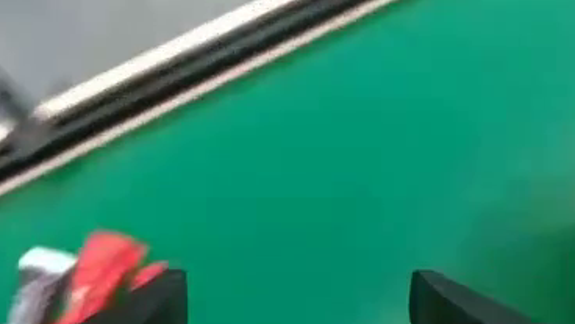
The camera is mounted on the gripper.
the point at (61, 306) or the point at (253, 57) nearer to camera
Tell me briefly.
Going with the point at (61, 306).

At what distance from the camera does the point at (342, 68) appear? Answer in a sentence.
The point at (342, 68) sits about 39.4 cm away.

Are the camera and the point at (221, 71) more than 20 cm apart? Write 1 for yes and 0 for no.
1

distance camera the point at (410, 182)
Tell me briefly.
Roughly 35.9 cm.

